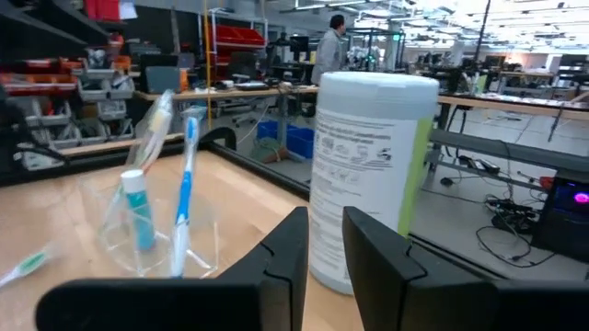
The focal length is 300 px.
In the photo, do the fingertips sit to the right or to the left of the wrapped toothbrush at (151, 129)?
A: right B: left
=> A
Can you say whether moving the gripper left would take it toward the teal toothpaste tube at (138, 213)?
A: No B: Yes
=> B
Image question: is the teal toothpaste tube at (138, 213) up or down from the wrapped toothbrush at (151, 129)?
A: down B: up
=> A
